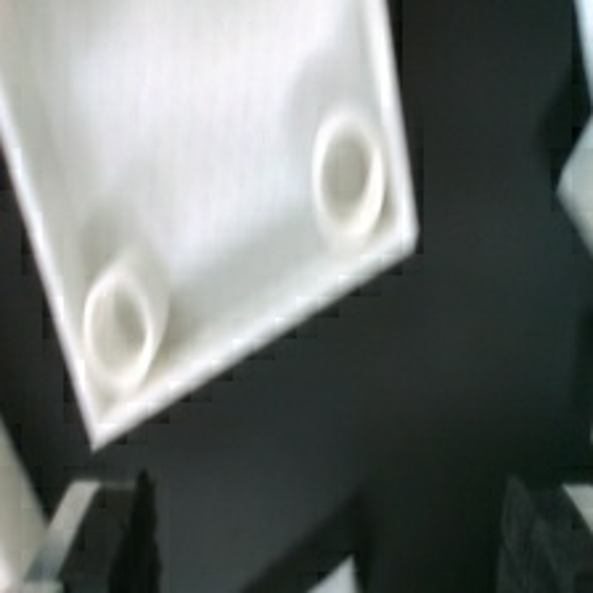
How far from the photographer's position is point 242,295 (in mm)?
222

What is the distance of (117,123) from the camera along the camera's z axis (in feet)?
0.673

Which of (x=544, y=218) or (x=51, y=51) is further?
(x=544, y=218)

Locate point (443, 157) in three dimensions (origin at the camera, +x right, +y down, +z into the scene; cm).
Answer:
(7.3, -3.9, 21.4)

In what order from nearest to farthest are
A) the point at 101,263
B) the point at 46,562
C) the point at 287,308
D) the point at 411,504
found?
the point at 46,562
the point at 287,308
the point at 101,263
the point at 411,504

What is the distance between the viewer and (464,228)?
221 mm

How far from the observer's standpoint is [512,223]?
0.726 ft

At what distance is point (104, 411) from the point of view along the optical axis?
0.205 m

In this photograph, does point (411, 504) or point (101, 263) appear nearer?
point (101, 263)

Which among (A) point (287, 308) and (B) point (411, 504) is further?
(B) point (411, 504)

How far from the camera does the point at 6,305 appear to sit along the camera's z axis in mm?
221

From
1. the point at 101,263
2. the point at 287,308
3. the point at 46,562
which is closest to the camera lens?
the point at 46,562

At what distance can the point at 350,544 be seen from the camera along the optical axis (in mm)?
252

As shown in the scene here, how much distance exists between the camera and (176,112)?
0.205 meters

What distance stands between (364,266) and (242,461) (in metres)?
0.099

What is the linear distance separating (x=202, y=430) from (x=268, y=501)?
4.5cm

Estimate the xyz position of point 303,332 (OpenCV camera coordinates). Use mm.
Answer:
(1, 12, 227)

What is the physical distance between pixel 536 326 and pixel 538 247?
2.6cm

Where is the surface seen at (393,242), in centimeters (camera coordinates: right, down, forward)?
(4.2, -1.3, 19.2)

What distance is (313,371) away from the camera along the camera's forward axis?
0.760ft

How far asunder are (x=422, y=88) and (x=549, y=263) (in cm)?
9.0

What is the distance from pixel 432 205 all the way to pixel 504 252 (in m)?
0.042

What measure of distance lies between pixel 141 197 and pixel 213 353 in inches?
2.33
